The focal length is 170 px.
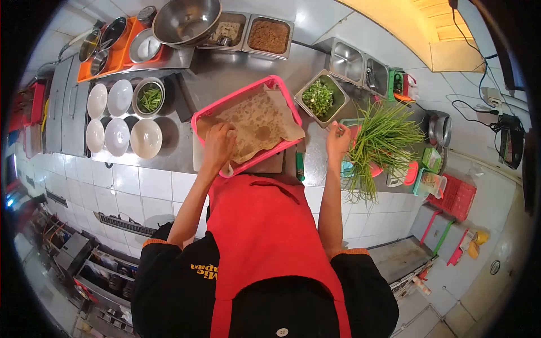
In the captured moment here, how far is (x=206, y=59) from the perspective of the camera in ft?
1.84

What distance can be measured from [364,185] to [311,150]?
0.27 metres

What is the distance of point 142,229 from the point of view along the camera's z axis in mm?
1586

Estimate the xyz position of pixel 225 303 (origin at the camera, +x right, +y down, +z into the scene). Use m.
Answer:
(-0.059, 0.168, 0.170)

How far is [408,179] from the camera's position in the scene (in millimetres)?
864

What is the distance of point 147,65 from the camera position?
38.8 centimetres

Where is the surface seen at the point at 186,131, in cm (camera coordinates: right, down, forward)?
(-32.5, -15.7, 59.2)

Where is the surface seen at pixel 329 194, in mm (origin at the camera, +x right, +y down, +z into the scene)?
(169, 65, 481)

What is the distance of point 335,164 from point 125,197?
2115 millimetres

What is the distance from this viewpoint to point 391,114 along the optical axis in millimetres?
526

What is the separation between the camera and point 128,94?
0.45 metres

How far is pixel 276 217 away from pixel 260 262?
0.461ft

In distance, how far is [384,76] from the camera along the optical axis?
658mm

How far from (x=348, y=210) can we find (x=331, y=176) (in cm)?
170.5

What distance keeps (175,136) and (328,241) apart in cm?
64.3

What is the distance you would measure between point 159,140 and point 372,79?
3.085 feet

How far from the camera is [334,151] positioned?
484mm

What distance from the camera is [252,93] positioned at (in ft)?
1.89
